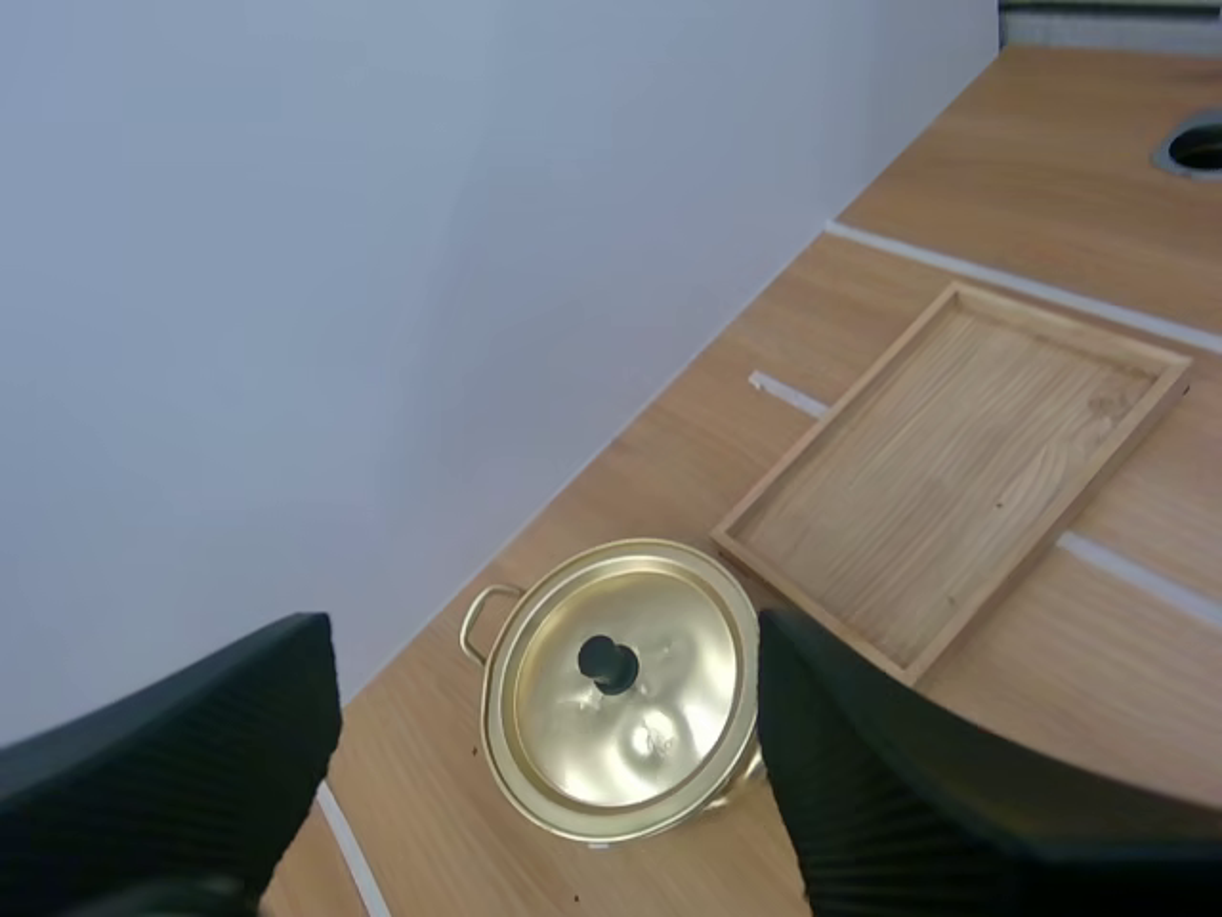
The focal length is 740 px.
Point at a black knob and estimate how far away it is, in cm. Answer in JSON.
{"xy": [606, 661], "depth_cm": 38.6}
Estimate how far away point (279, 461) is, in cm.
44.6
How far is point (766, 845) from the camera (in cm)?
39.9
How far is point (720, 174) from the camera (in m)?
0.557
